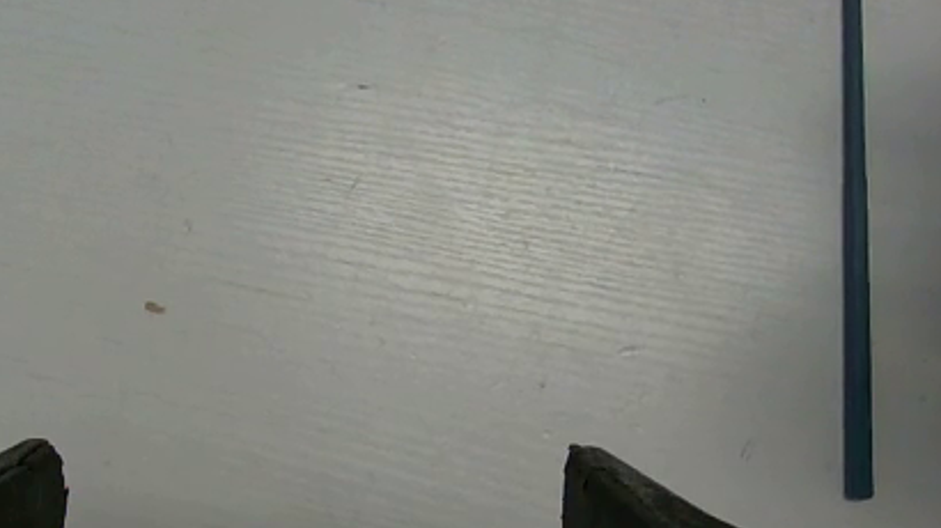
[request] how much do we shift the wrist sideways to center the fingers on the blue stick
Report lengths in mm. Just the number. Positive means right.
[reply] +169
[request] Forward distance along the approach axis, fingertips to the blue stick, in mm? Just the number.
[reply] 137
